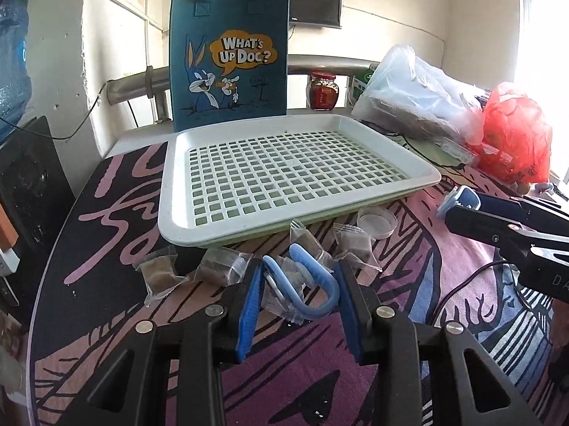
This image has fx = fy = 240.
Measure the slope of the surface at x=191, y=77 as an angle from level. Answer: 85°
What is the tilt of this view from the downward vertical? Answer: 51°
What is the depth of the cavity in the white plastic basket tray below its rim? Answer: 2.7 cm
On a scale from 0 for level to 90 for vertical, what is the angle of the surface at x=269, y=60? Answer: 88°
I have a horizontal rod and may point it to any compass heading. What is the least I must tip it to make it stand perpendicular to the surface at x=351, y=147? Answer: 89°
